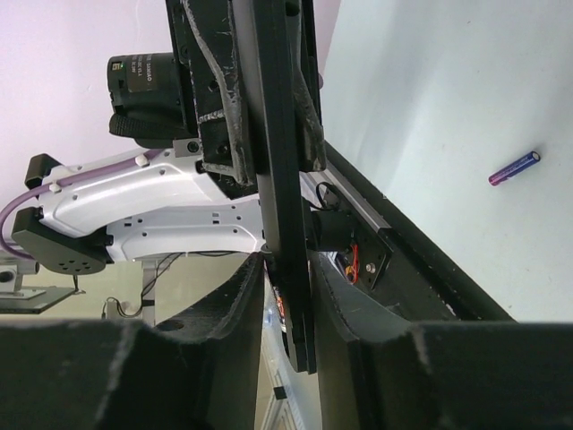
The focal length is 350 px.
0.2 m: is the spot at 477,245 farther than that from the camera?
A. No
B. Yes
B. Yes
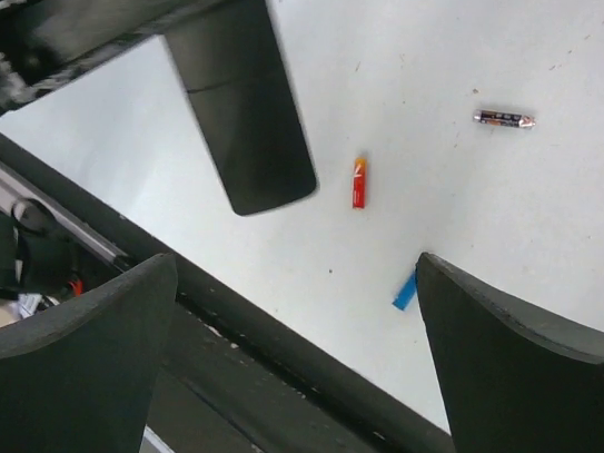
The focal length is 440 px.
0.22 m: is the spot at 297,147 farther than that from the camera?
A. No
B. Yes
A. No
